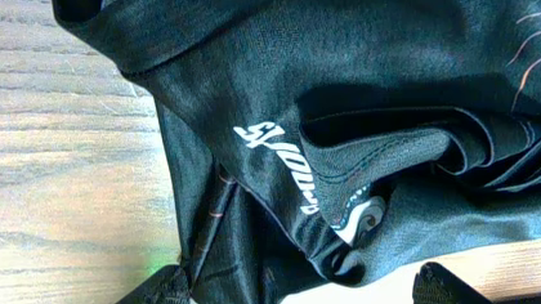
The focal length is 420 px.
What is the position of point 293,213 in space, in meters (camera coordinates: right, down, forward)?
(0.007, 0.019, 0.133)

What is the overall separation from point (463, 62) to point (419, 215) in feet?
0.170

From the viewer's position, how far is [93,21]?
3.41 inches

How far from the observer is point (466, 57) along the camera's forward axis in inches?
3.93

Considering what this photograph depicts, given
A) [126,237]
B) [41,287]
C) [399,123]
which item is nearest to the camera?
[399,123]

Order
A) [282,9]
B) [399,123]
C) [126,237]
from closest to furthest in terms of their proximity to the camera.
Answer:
[282,9] → [399,123] → [126,237]

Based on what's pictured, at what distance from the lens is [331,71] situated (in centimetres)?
9.6

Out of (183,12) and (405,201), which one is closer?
(183,12)

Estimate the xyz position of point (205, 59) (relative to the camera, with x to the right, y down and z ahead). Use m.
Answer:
(-0.014, -0.020, 0.093)

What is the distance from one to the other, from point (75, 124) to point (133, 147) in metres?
0.019

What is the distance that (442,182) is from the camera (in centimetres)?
13.3

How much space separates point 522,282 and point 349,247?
0.236m

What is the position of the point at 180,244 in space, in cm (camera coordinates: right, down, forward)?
(-3.7, 3.9, 18.1)

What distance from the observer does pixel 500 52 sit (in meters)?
0.101

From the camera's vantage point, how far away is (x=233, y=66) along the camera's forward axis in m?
0.094

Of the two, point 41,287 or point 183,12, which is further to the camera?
point 41,287

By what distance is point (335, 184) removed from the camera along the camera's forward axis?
11.8 cm

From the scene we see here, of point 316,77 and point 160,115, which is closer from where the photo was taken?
point 316,77

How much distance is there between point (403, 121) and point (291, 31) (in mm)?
42

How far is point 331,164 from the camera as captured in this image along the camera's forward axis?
0.364 ft

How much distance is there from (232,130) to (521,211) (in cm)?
10.8

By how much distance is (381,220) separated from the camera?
0.431ft

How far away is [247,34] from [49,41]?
0.054 meters
